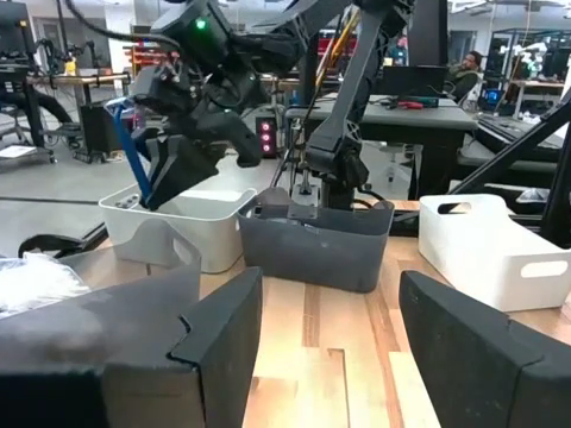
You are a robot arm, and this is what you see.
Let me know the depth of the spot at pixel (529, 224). Roughly 634 mm
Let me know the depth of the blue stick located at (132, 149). Roughly 417 mm
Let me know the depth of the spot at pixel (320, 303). Roughly 455 mm
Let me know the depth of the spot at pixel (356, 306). Roughly 451 mm
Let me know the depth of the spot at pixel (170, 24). Roughly 394 mm
